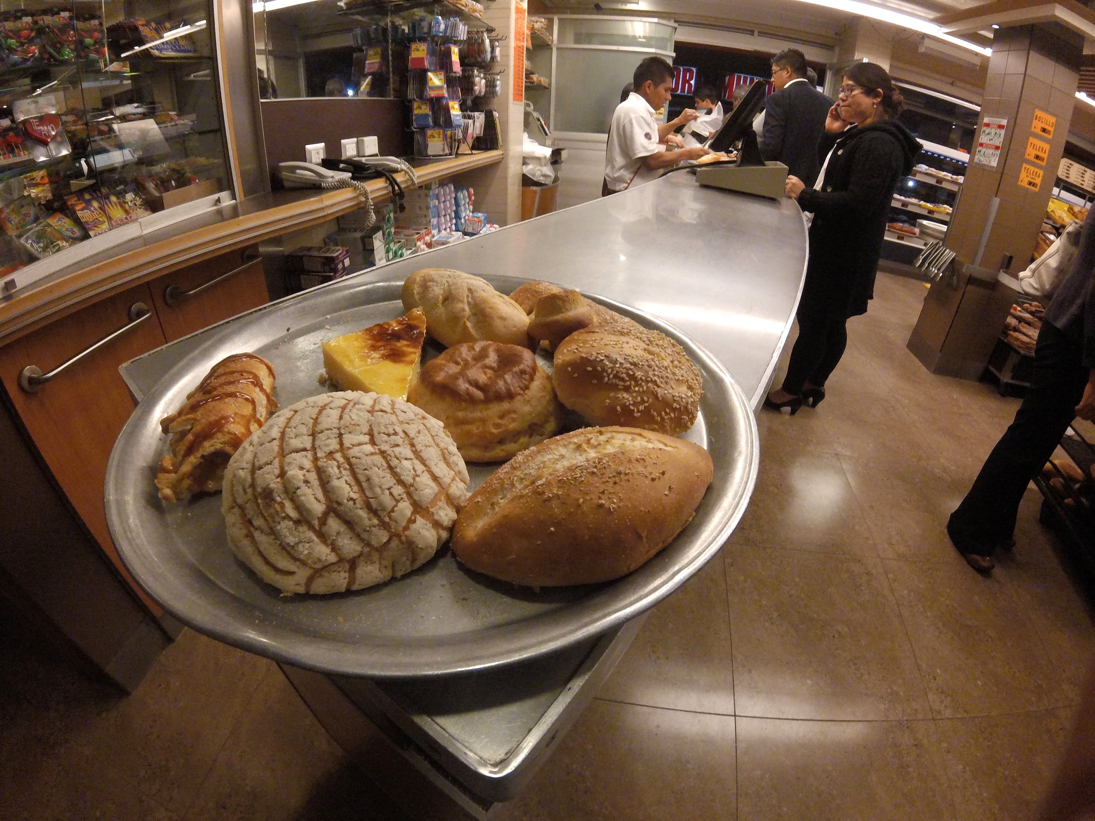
Q1. How wide is the bread roll at pixel [581, 507] from the gripper's point of view? Answer in centimetres. Tell me briefly.
A1. The bread roll at pixel [581, 507]: about 8.3cm.

Q2. Roughly how far is the bread roll at pixel [581, 507] from the metal tray stand at pixel [438, 588] in the actual scene? Answer in centimetres. Tell me briefly.
A2. About 8.8cm apart.

Q3. Work out how far the glazed pastry roll at pixel [215, 425] is from the round baked pastry at pixel [342, 494]. Answer in centimetres. Tell me briefly.
A3. Close to 11.7cm.

